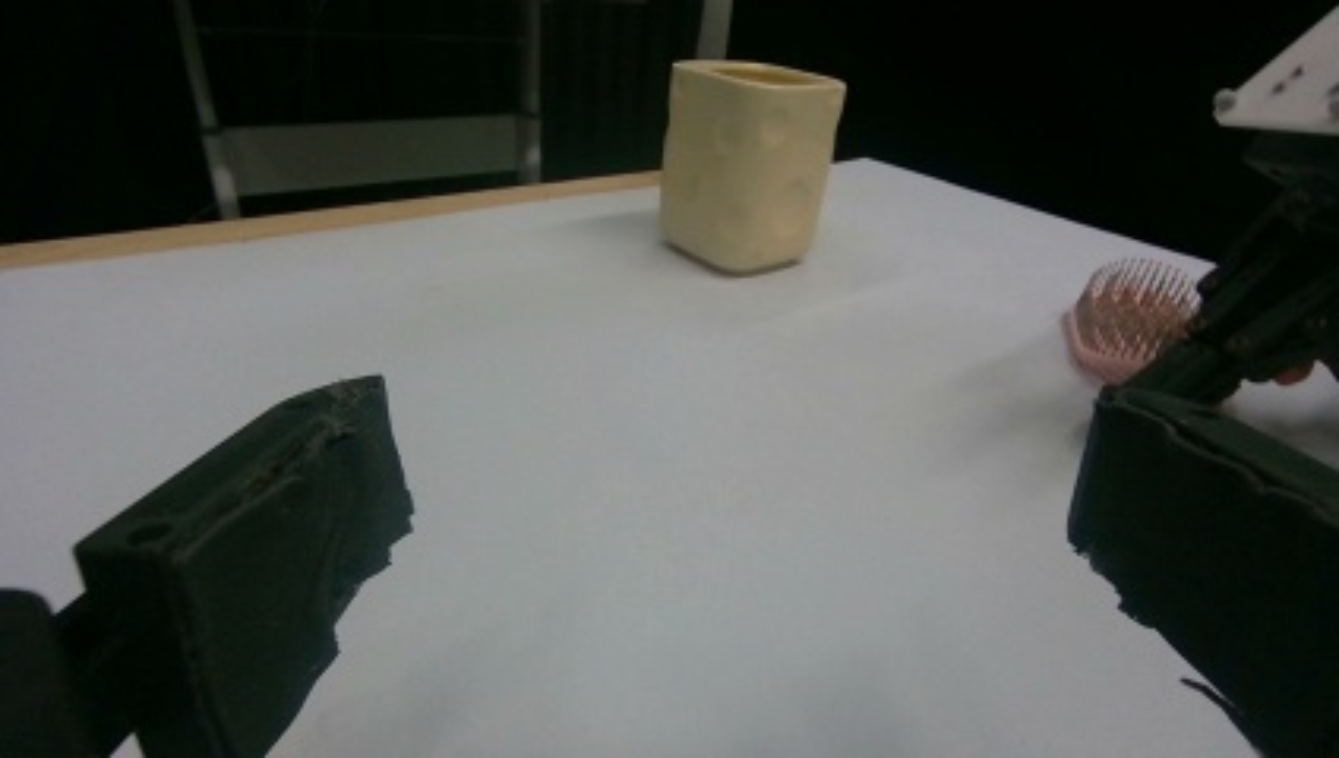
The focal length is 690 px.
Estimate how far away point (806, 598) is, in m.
0.203
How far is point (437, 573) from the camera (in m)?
0.195
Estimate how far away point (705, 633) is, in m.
0.189
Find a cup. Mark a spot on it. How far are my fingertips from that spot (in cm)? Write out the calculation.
Where the fingertips would meet: pixel (731, 419), depth ≈ 11.2 cm
Cup: pixel (756, 112), depth ≈ 36.2 cm
Ahead = object depth - fingertip depth = 36.2 - 11.2 = 25.0 cm
Right of the fingertips ≈ 3.7 cm
Down from the fingertips ≈ -14.8 cm
Straight-line distance = sqrt(ahead^2 + right^2 + down^2) = sqrt(25.0^2 + 3.7^2 + (-14.8)^2) = 29.3 cm
